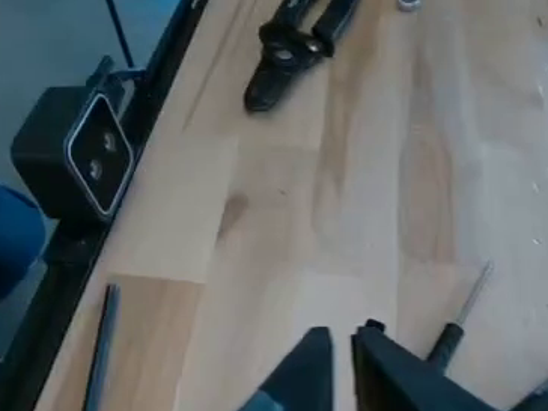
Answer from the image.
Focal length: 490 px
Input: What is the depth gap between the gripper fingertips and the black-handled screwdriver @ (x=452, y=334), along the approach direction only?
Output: About 3.3 inches along the axis.
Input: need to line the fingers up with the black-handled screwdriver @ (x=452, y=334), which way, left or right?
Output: Pretty sure it's right.
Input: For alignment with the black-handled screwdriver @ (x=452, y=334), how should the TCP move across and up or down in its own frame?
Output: Move the gripper 2.1 inches to the right and 1.7 inches down.
